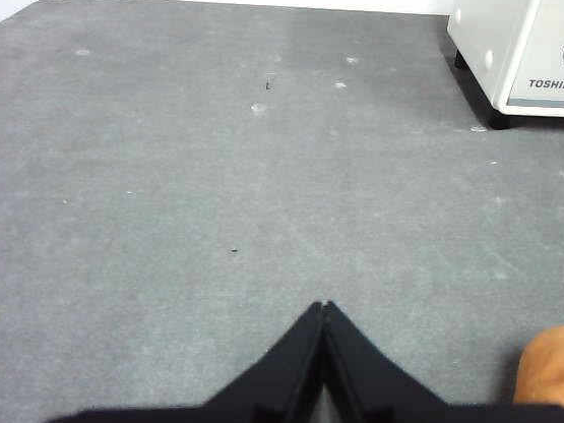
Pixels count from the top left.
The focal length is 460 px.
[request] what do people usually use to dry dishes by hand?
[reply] a dish towel
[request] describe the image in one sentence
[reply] A mostly empty, scuffed grey surface seen past a dark gripper, with part of a white appliance at the top right and a rounded orange object at the bottom right edge.
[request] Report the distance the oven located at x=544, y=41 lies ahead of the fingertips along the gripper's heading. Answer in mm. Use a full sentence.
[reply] Looking down the gripper's axis, the fingertips are behind the oven located at x=544, y=41 by 284 mm.
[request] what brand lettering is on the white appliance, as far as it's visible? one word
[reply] TOSHI
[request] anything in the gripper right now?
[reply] no, nothing visible
